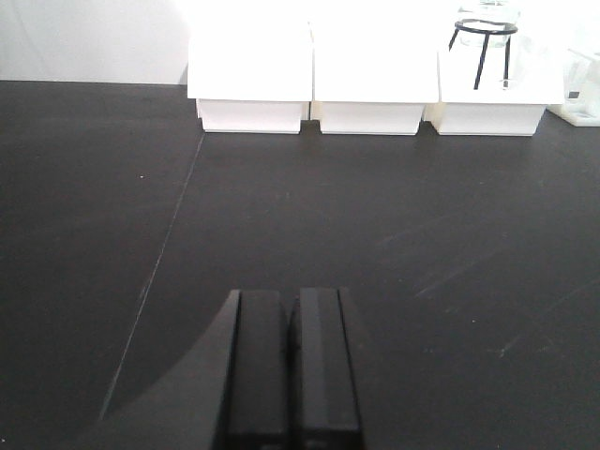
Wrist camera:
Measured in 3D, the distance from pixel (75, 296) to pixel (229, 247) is 124 millimeters.
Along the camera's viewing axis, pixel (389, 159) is 562 millimeters out.
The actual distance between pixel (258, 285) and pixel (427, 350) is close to 131 millimeters.
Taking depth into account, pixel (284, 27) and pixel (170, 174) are 291 millimeters apart.
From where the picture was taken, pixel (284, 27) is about 658 millimeters away.
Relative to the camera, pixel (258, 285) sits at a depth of 359 millimeters.
